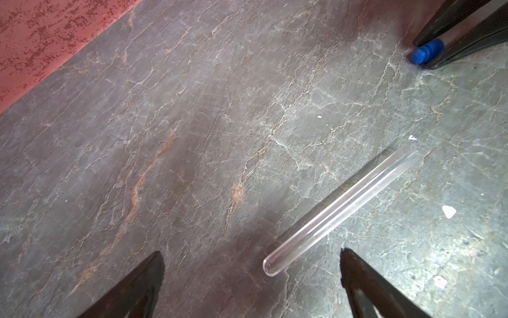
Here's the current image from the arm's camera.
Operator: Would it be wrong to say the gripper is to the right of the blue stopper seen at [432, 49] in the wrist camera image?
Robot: yes
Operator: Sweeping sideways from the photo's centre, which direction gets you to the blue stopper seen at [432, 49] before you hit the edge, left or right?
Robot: right
